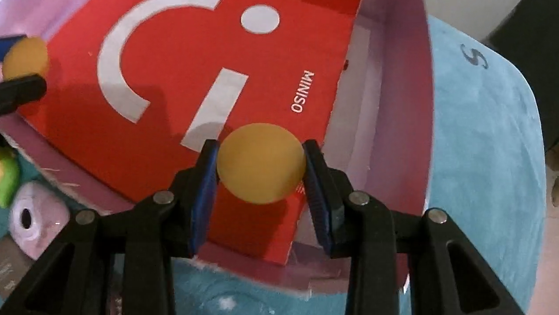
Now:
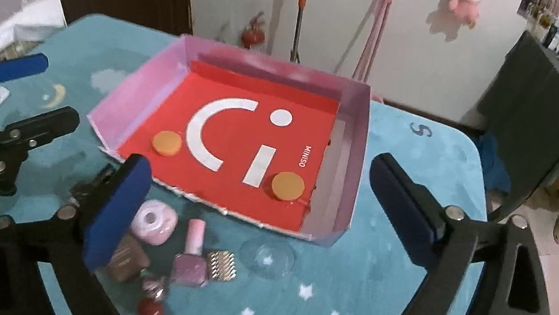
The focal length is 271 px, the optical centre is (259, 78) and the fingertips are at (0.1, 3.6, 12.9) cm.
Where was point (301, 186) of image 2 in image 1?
[295, 154]
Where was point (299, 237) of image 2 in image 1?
[286, 293]
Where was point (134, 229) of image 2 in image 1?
[12, 235]
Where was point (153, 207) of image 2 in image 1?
[30, 199]
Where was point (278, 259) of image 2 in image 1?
[245, 304]
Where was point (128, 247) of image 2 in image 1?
[8, 264]
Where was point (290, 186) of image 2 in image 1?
[271, 157]
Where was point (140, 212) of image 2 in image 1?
[15, 207]
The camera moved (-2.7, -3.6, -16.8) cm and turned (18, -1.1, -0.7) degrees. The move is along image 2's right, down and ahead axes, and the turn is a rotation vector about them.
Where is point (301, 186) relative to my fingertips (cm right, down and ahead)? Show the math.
In image 1: (295, 154)
Lens distortion: small
Corrected for the turn = (295, 154) rotated by (-18, 1.1, 0.7) degrees = (305, 260)
Disparity in y = 260 - 186 = 74 px
Pixels from centre = 260 - 78 = 182 px
Depth = (focal length · move down - pixels from centre · move ahead) / disparity = (271 · (-3.6) - 182 · (-16.8)) / 74 = (-975.6 - (-3057.6)) / 74 = 2082 / 74 = 28.1 cm
Right of the camera ≈ 4.7 cm
Down from the camera ≈ 12.0 cm
Offset = (right, down, depth) - fingertips = (4.7, 12.0, 28.1) - (0.1, 3.6, 12.9) = (4.6, 8.4, 15.2) cm
Between the fingers? no
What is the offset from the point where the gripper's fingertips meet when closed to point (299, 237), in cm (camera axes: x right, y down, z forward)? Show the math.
In image 1: (286, 293)
Lens distortion: large, but it mostly cancels out here
Corrected for the turn = (286, 293) rotated by (-18, 1.1, 0.7) degrees = (299, 488)
Disparity in y = 488 - 237 = 251 px
Pixels from centre = 488 - 78 = 410 px
Depth = (focal length · move down - pixels from centre · move ahead) / disparity = (271 · (-3.6) - 410 · (-16.8)) / 251 = (-975.6 - (-6888)) / 251 = 5912.4 / 251 = 23.6 cm
Right of the camera ≈ 4.0 cm
Down from the camera ≈ 15.9 cm
Offset = (right, down, depth) - fingertips = (4.0, 15.9, 23.6) - (0.1, 3.6, 12.9) = (3.9, 12.3, 10.7) cm
Between the fingers? no
